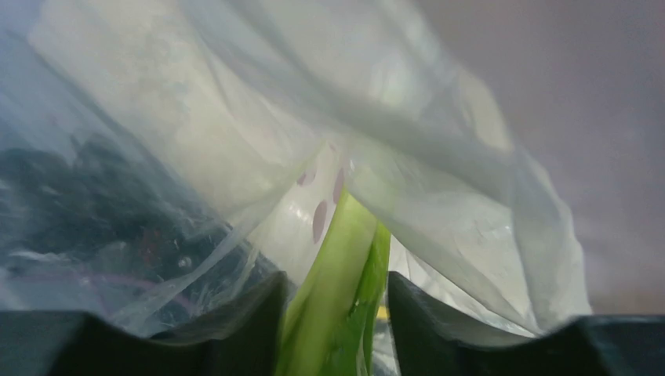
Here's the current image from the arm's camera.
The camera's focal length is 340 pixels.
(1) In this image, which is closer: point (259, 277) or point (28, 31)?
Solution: Point (259, 277)
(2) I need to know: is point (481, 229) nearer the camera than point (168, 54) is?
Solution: Yep
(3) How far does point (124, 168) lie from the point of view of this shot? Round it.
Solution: 15 inches
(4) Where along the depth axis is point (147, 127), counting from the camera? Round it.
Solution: 15 inches
